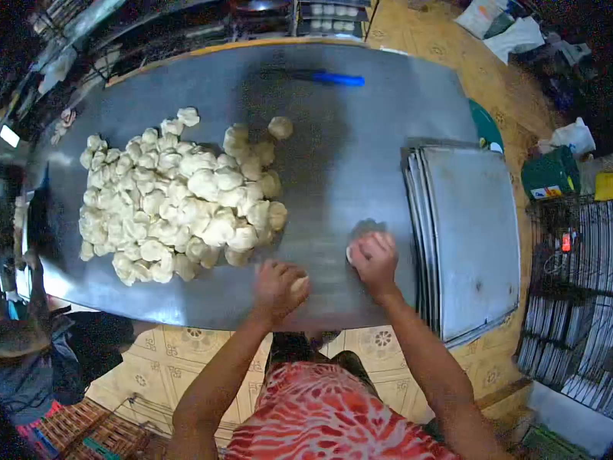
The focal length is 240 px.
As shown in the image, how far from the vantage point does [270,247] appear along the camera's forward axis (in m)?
0.51

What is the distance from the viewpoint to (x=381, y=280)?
0.46 metres

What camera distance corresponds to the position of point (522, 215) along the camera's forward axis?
1349mm

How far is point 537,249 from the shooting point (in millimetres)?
1237

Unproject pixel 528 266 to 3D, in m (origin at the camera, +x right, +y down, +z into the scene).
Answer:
(1.806, 0.298, 1.254)

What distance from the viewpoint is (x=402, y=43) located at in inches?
54.78

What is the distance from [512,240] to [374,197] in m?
0.42

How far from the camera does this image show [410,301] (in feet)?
1.79

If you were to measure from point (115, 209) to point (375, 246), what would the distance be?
593 millimetres

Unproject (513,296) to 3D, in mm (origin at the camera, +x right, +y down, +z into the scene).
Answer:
(602, 197, 466)

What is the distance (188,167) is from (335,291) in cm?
48.5

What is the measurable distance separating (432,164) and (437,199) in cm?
7.8

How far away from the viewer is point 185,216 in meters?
0.42

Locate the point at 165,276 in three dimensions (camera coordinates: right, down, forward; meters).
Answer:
(-0.325, 0.106, 0.464)

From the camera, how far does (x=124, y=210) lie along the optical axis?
0.41 meters

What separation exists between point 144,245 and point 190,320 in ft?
0.68

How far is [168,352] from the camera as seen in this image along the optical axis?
4.051ft
